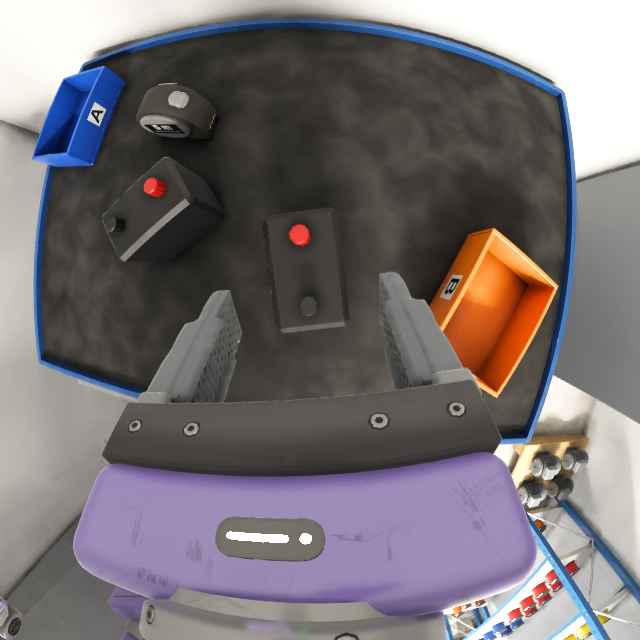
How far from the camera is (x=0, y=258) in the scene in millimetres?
403

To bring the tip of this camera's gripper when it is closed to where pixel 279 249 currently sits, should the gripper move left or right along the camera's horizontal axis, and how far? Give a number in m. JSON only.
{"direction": "left", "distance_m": 0.019}

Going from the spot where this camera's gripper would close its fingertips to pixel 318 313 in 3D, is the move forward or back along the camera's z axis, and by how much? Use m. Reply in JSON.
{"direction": "forward", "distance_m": 0.040}

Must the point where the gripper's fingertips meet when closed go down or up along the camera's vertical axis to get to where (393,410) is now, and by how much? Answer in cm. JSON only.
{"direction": "down", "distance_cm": 2.8}

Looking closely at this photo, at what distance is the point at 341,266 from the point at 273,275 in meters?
0.045

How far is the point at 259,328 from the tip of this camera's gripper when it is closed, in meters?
0.136

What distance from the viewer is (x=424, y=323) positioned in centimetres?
10.3

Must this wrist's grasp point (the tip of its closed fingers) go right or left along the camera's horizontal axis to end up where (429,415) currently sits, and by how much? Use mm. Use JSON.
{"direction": "right", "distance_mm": 31}

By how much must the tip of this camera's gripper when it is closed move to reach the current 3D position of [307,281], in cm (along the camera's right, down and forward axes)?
(-0.1, -1.7, 3.6)

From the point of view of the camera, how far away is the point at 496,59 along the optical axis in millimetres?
206

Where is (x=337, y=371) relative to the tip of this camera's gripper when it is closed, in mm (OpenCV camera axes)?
(24, 58, 129)

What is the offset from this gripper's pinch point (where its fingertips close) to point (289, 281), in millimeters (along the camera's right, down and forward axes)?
(-13, -17, 37)

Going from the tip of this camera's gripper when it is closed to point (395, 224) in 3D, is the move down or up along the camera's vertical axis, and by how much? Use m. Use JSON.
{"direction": "up", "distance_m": 0.080}

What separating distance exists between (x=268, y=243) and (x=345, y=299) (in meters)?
0.063

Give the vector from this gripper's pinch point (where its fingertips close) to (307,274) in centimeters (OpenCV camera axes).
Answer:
(-0.1, -2.1, 3.6)

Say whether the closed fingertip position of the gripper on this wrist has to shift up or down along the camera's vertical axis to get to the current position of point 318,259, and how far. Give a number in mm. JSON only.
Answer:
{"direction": "up", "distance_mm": 31}

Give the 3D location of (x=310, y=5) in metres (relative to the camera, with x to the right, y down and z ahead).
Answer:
(-0.011, -0.359, 0.199)

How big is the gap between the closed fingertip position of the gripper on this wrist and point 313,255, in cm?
4.7

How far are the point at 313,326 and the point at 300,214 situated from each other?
0.244 feet

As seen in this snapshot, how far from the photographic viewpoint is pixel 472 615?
4.791ft
